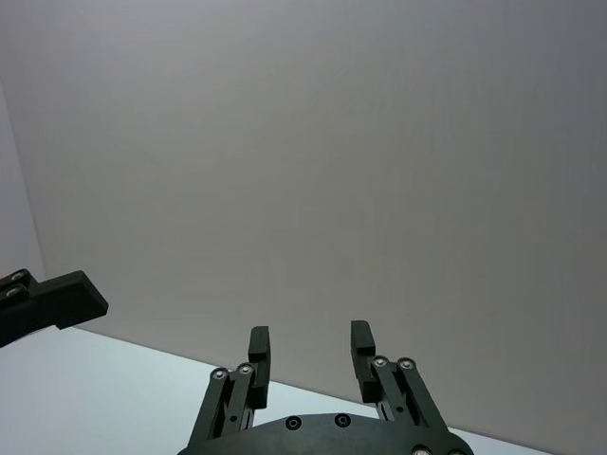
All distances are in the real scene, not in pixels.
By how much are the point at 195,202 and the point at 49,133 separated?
15.02 inches

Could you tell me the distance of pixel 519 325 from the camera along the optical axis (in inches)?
15.45

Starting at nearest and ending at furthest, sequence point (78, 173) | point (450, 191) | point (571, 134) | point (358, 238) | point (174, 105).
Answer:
point (571, 134) < point (450, 191) < point (358, 238) < point (174, 105) < point (78, 173)

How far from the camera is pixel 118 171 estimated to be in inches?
25.20

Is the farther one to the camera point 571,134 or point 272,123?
point 272,123

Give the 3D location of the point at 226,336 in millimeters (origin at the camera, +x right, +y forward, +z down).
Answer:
(-127, 619, 181)

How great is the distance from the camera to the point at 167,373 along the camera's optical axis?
619mm

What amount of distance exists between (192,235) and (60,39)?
1.324 ft

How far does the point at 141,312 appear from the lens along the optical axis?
0.71 m

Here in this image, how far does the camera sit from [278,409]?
533 mm

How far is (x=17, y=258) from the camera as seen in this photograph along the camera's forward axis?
0.73 meters

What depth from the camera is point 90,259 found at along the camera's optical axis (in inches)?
29.92

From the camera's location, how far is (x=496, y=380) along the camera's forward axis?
419 millimetres

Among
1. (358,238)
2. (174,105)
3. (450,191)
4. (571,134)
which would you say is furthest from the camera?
(174,105)

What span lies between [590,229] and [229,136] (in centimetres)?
42.5

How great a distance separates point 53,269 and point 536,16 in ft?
3.22

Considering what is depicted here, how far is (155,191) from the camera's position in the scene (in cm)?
60.8

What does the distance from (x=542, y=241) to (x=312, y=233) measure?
25.7cm

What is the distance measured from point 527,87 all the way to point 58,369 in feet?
2.60

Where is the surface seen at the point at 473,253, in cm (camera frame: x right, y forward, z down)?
(18.3, 39.7, 2.7)

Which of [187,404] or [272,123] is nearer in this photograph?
[272,123]

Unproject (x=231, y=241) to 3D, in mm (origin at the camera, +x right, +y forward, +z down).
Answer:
(-106, 562, 20)

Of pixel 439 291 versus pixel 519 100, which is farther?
pixel 439 291
